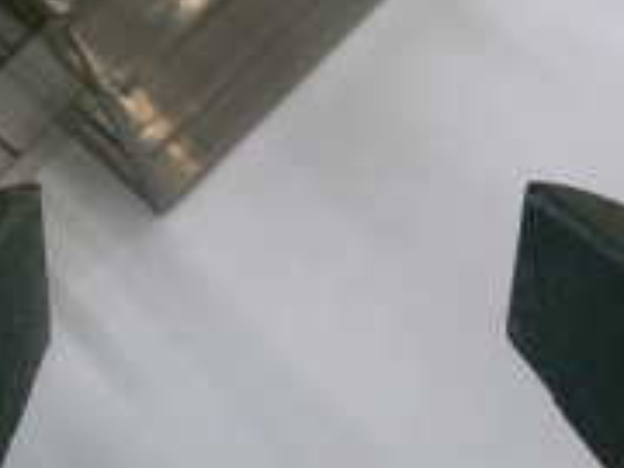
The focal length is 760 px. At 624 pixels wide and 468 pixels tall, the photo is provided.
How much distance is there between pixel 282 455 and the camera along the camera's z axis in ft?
0.693

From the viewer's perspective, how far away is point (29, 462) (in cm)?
21.0

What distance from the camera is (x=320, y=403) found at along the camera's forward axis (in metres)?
0.215

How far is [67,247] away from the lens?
0.230 metres

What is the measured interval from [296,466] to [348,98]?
0.373 feet

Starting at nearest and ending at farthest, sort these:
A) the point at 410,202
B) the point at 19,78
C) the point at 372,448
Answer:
the point at 19,78 → the point at 372,448 → the point at 410,202

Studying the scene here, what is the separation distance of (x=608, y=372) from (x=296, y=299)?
0.141m

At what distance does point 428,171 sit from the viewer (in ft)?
0.777

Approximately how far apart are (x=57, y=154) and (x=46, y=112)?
0.084 meters

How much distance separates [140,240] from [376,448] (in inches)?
3.62

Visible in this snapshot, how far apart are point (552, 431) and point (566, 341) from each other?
12.7cm

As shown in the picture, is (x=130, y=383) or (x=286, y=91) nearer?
(x=130, y=383)

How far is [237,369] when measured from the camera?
8.60 inches

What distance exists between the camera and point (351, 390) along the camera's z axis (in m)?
0.217

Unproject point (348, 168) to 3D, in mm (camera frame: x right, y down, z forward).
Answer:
(10, -21, 237)

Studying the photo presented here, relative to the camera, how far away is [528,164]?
237mm

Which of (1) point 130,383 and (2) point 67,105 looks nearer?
(2) point 67,105

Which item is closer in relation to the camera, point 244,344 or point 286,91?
point 244,344

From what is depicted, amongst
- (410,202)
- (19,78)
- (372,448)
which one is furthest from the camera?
(410,202)

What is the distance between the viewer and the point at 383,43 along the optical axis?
0.251 metres

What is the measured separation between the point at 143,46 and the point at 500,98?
0.125m

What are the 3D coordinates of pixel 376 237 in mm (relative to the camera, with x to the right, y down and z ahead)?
(18, 1, 231)

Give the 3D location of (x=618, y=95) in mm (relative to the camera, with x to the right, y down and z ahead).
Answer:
(94, -43, 245)
